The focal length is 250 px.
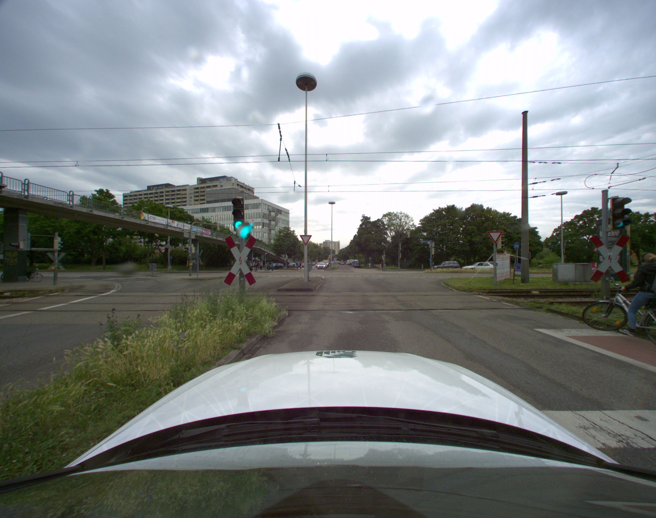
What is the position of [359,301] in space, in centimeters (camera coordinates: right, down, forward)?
(106, 170, 973)

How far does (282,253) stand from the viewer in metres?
52.1

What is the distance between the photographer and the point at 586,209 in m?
52.1

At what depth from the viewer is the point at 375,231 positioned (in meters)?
65.4

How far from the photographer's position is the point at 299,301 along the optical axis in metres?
9.64

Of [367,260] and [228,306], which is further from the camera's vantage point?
[367,260]

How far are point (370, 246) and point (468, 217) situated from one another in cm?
2293

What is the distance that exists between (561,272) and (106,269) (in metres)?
77.5

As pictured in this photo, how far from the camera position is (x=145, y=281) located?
19293mm

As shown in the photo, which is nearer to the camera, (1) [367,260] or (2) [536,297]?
(2) [536,297]

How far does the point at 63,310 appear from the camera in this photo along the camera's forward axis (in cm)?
817

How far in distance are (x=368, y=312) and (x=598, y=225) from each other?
70.5 ft

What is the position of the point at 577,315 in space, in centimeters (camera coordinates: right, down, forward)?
(637, 148, 637)

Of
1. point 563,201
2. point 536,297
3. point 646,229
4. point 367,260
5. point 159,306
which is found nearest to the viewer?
point 159,306

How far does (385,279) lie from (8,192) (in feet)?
84.1

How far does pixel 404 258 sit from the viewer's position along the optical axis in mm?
61334

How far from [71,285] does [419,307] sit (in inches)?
851

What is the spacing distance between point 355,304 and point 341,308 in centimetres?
92

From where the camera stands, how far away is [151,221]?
27.2 meters

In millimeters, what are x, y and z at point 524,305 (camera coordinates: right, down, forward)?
(6776, 1675, 8667)

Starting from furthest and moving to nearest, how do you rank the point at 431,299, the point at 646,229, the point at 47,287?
the point at 646,229
the point at 47,287
the point at 431,299

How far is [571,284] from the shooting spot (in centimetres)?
1467

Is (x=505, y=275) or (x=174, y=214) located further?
(x=174, y=214)
